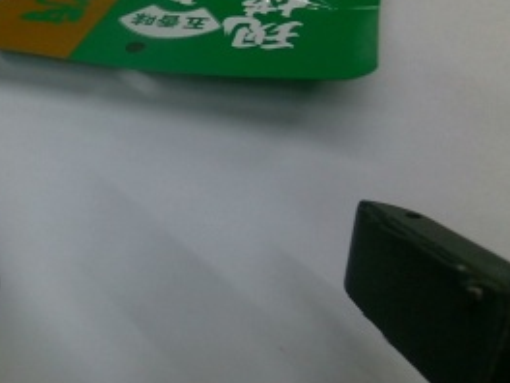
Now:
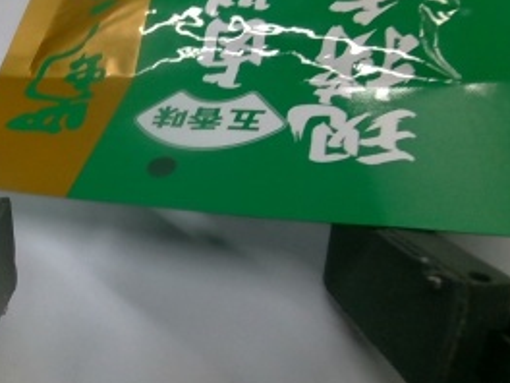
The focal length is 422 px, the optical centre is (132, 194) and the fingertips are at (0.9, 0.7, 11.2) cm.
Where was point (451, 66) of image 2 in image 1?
out of view
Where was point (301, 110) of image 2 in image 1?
[233, 19]
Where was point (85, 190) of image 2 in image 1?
[81, 57]
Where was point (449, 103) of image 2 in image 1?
[325, 17]
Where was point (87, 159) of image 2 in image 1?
[81, 37]
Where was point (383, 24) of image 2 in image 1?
out of view
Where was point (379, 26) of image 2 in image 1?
out of view
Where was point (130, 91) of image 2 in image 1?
[117, 3]
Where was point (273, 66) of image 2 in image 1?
out of view
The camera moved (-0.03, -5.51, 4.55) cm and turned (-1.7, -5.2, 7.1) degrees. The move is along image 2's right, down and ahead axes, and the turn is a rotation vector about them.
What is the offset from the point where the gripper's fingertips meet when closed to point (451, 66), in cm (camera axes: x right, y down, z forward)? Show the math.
Same point in image 1: out of view, so can't triangulate
Estimated depth ≈ 10.2 cm
Right of the camera = (x − centre x) × depth / focal length = (451 − 132) × 10.2 / 422 = 7.7 cm
Down from the camera = (y − centre y) × depth / focal length = (66 − 194) × 10.2 / 422 = -3.1 cm
From the fingertips = (right, down, depth) − fingertips = (7.7, -3.1, 10.2) − (0.9, 0.7, 11.2) = (6.8, -3.8, -1.0) cm
Is that point where the fingertips would close? no
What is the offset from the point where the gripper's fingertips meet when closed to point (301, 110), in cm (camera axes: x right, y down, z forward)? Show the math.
Same point in image 1: (233, 19)
Lens distortion: small
With the camera's turn undone = (233, 19) rotated by (1.7, 5.2, -7.1) degrees = (252, -14)
Parallax in y = -14 − 110 = -124 px
Pixels from centre = -14 − 194 = -208 px
Depth = (focal length × move down − pixels from centre × move ahead) / parallax = (422 × (-5.51) − (-208) × 4.55) / (-124) = (-2325.22 − (-946.4)) / (-124) = -1378.82 / (-124) = 11.1 cm
Right of the camera = (x − centre x) × depth / focal length = (301 − 132) × 11.1 / 422 = 4.4 cm
Down from the camera = (y − centre y) × depth / focal length = (110 − 194) × 11.1 / 422 = -2.2 cm
From the fingertips = (right, down, depth) − fingertips = (4.4, -2.2, 11.1) − (0.9, 0.7, 11.2) = (3.5, -2.9, -0.1) cm
Is that point where the fingertips would close? no
